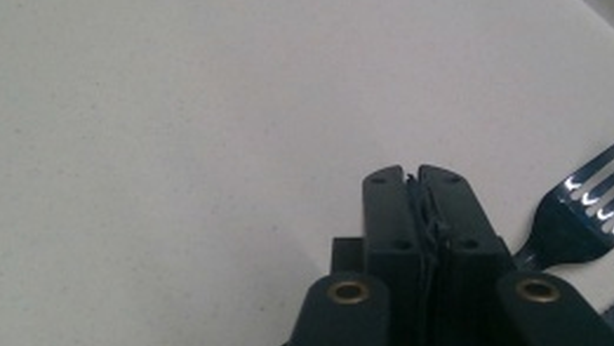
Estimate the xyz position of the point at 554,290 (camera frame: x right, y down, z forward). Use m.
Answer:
(0.031, 0.015, 0.062)

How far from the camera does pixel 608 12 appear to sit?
189mm

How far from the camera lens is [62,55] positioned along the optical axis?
6.52 inches

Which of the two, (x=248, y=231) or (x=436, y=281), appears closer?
(x=436, y=281)

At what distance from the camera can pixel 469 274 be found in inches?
2.73

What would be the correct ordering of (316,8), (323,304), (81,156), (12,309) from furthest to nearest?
(316,8) → (81,156) → (12,309) → (323,304)

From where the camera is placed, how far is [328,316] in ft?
0.20

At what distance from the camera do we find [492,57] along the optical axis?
17.7 centimetres

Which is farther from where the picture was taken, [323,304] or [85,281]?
[85,281]

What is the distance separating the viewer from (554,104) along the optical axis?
0.17 m

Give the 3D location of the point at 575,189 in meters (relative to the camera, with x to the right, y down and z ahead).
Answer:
(0.082, 0.005, 0.148)

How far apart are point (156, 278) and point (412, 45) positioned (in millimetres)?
112

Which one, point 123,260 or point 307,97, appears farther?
point 307,97

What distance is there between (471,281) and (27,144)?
12.8cm

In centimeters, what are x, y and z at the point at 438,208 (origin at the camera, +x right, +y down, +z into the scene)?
(2.2, 0.6, 8.1)

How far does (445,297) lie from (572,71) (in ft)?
0.46

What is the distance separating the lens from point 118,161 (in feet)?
0.48

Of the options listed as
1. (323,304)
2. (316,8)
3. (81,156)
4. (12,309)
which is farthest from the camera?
(316,8)

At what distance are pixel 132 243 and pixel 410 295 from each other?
0.287 ft

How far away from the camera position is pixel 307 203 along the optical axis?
0.14 meters

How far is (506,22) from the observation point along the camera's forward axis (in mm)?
187

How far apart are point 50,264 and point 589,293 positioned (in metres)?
0.14

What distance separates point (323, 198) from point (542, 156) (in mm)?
72
